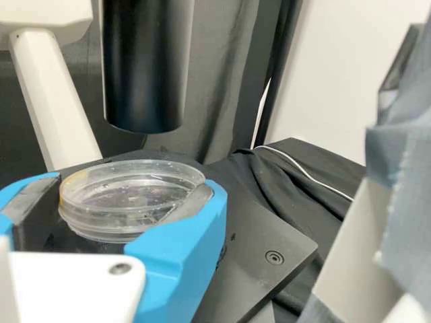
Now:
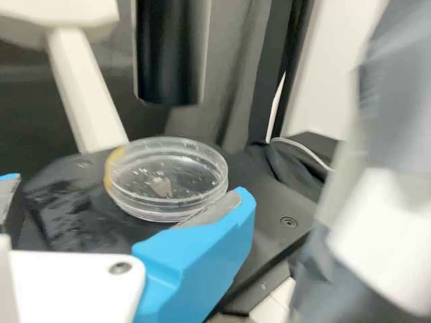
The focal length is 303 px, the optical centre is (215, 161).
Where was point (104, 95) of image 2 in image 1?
[75, 104]
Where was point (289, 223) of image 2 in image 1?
[274, 258]
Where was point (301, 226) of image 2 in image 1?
[287, 262]
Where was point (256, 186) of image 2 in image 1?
[239, 211]
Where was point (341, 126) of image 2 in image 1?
[325, 134]
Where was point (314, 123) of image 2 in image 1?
[298, 130]
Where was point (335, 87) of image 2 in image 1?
[320, 95]
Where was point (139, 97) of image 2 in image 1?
[108, 121]
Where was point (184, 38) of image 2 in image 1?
[161, 55]
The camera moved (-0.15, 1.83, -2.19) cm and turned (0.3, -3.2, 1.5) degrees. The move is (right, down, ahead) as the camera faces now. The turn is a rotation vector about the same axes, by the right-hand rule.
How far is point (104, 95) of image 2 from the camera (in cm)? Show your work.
Match in image 1: (75, 104)
Lens distortion: small
Without the rotation = (75, 104) rotated by (-0.3, 3.2, -1.5) degrees = (94, 110)
Parallax in y = 110 - 95 = 15 px
Pixels from centre = 110 - 161 = -51 px
Depth = (focal length × move down - pixels from centre × move ahead) / parallax = (303 × 1.83 - (-51) × (-2.19)) / 15 = (554.49 - 111.69) / 15 = 442.8 / 15 = 29.5 cm
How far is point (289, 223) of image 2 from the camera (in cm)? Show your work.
Match in image 1: (274, 258)
Lens distortion: small
Without the rotation = (274, 258) rotated by (-0.3, 3.2, -1.5) degrees = (294, 259)
Parallax in y = 259 - 223 = 36 px
Pixels from centre = 259 - 161 = 98 px
Depth = (focal length × move down - pixels from centre × move ahead) / parallax = (303 × 1.83 - 98 × (-2.19)) / 36 = (554.49 - (-214.62)) / 36 = 769.11 / 36 = 21.4 cm
